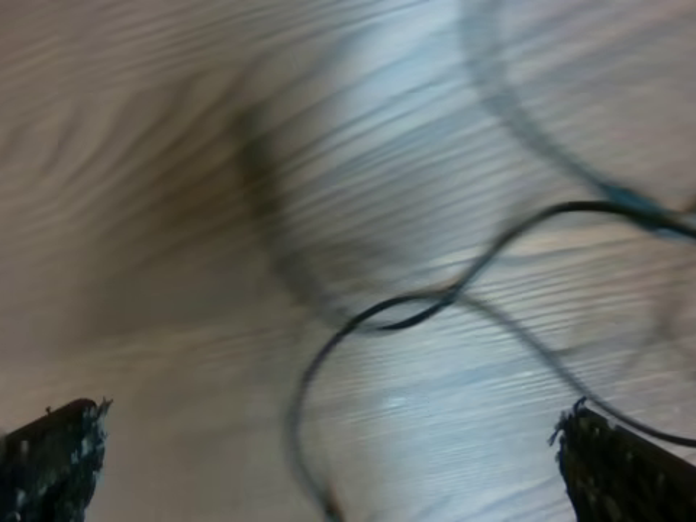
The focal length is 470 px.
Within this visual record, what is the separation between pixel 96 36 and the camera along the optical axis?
0.705 feet

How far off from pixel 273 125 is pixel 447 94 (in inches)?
3.35

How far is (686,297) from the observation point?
0.26 m

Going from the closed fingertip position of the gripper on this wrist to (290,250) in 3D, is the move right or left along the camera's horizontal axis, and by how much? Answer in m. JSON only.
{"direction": "left", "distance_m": 0.027}

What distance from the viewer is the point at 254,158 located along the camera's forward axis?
0.769 feet

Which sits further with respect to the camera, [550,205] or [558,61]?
[550,205]

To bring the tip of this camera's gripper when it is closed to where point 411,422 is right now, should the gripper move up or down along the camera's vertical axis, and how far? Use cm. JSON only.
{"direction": "down", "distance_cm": 6.5}

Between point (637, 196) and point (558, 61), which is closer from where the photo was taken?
point (558, 61)

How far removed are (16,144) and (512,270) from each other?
0.26 metres

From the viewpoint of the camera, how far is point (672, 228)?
0.823 feet

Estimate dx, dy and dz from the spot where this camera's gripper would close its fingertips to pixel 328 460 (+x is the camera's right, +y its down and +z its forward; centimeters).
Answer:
(-0.9, 9.2, 20.1)

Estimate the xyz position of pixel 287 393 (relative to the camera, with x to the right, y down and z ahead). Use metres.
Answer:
(-0.036, 0.079, 0.280)

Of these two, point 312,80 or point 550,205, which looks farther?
point 550,205

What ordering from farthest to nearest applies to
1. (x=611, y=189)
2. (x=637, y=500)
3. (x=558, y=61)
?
(x=611, y=189) → (x=558, y=61) → (x=637, y=500)

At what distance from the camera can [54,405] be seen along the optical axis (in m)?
0.28

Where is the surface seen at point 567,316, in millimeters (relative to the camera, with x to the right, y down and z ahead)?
(123, 31, 267)

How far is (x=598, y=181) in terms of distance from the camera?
0.795 feet

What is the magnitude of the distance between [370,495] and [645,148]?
0.847 feet

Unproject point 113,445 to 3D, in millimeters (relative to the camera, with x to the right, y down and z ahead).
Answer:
(-147, 116, 290)

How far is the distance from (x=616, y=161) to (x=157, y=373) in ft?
0.90

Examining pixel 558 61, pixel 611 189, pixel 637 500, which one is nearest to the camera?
pixel 637 500

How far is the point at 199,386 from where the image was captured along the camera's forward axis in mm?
277

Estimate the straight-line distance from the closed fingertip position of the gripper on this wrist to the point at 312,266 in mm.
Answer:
162

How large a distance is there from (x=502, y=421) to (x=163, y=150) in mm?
248

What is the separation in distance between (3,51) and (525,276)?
0.28 metres

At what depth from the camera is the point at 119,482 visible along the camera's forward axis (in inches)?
11.81

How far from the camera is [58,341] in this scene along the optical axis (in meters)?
0.27
